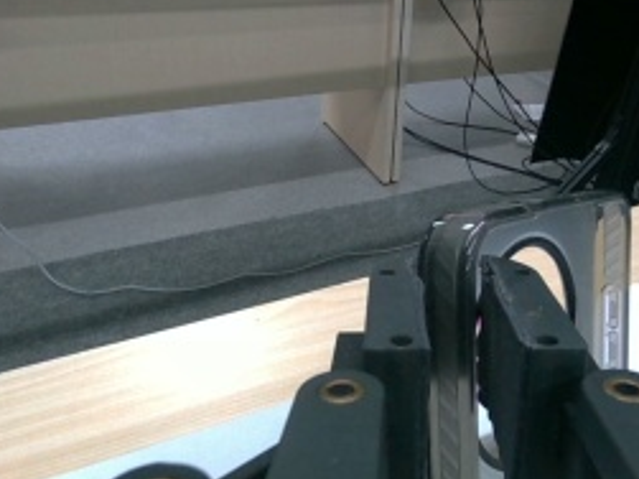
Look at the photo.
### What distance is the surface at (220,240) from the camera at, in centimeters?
about 156.8 centimeters

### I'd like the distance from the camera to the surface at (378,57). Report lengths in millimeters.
about 1554 millimeters

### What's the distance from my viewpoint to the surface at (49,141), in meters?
about 2.079 meters

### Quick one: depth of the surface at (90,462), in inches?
about 11.0 inches

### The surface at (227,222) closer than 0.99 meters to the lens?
no

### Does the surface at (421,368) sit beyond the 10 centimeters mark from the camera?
no

